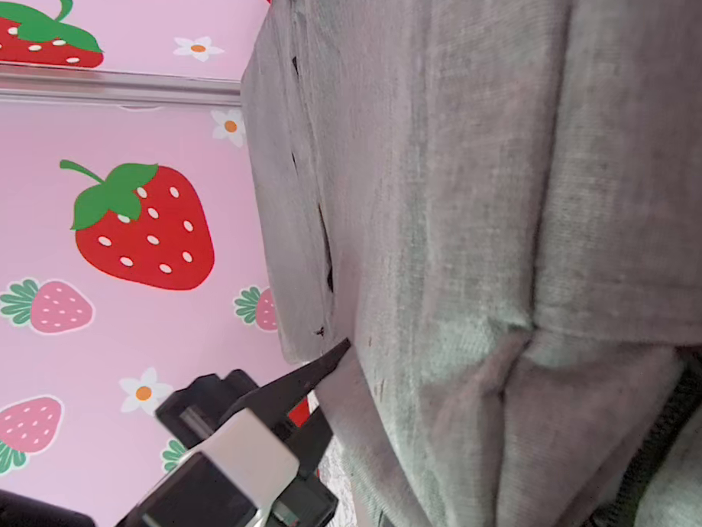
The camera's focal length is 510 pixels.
Q: Which one's further back, point (595, 128) or point (27, 132)? Return JSON.
A: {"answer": "point (27, 132)"}
Q: How far does point (38, 103) lie from the point of view of this shot? Give it in cm. Roughly is fine. Return JSON.
A: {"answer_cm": 84}
Q: Give me the depth of point (473, 78). Give it in cm. Roughly is fine. Return JSON.
A: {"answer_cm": 9}
Q: Would point (509, 377) be more than 10cm from the camera in this shot? Return JSON.
A: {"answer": false}
Q: Find the distance between point (251, 504) and the camera. Give it in cm. Roughly is fine. Return JSON.
A: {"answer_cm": 23}
Q: Distance of point (593, 94) from the lens? Give it in cm. Roughly is fine. Return JSON.
A: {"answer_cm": 7}
Q: How far is point (473, 78) from point (509, 377)? Give it in cm. Roughly is fine. Return JSON.
A: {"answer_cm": 5}
